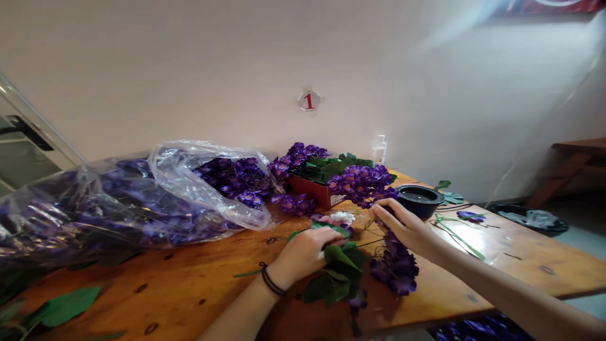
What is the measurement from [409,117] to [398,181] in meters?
0.443

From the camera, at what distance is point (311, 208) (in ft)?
1.541

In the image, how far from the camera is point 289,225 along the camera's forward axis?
0.431m

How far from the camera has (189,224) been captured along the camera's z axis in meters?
0.387

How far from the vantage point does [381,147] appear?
75.8 centimetres

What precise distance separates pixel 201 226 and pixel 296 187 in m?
0.331

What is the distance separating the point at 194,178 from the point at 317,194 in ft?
1.272

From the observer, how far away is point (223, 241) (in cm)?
39.1

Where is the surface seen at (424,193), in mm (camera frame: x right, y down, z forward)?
(369, 89, 447)

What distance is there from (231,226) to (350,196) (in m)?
0.347

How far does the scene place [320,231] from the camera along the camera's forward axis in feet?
0.816

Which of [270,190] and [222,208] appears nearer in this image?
[222,208]

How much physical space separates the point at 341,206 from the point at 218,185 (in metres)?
0.487

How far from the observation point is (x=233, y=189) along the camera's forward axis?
584 millimetres

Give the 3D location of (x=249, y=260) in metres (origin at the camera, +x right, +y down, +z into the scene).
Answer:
(-0.119, 0.266, 0.333)

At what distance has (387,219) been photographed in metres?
0.225

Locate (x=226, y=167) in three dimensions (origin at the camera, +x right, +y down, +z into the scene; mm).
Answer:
(-319, -20, 622)

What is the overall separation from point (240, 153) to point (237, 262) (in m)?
0.494

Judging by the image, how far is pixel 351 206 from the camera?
1.613 ft
